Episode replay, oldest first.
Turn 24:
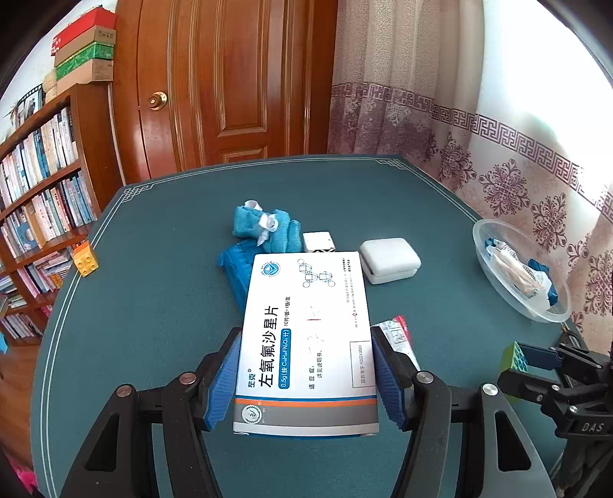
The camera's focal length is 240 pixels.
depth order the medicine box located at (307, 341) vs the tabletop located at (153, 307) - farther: the tabletop
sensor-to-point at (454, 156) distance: 479 millimeters
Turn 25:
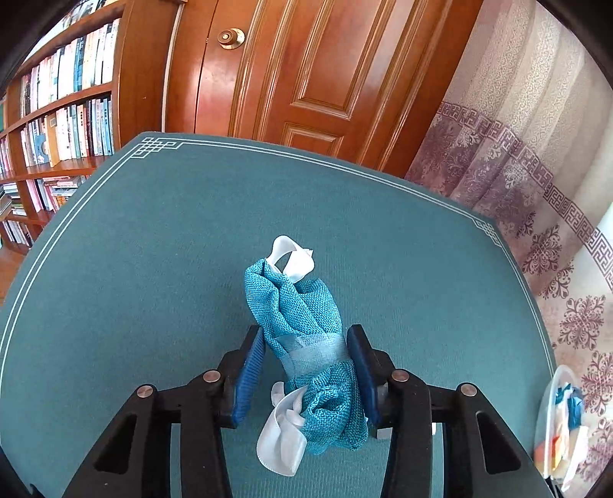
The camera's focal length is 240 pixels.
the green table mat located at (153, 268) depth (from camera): 163 millimeters
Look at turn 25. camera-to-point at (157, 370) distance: 121 millimeters
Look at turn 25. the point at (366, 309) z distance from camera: 195 millimeters
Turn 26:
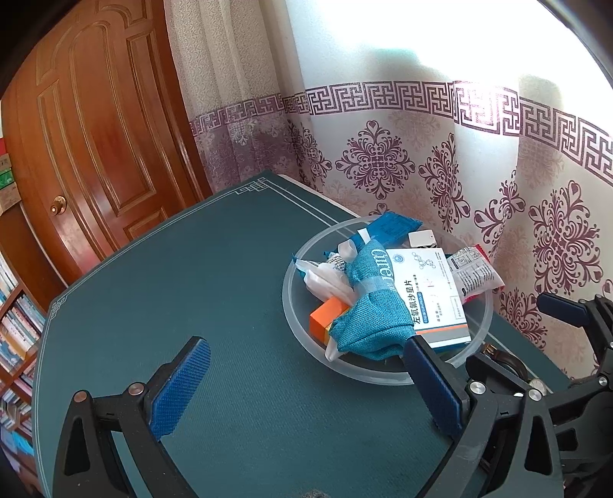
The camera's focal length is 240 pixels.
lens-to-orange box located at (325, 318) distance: 204 millimeters
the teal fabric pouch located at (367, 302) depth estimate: 160 millimeters
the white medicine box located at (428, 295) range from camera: 182 millimeters
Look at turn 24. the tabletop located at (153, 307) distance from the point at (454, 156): 695 millimeters
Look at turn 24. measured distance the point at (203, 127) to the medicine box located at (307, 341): 881 millimeters
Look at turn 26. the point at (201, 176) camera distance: 812 millimeters
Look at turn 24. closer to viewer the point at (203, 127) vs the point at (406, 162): the point at (406, 162)
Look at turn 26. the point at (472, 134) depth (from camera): 154 millimeters
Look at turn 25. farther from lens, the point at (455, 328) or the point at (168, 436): the point at (455, 328)
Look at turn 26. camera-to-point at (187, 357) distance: 86 millimeters
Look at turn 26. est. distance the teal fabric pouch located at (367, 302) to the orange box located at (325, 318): 54 millimeters
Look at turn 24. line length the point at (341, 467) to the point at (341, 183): 438 millimeters
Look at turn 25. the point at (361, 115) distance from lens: 598 millimeters
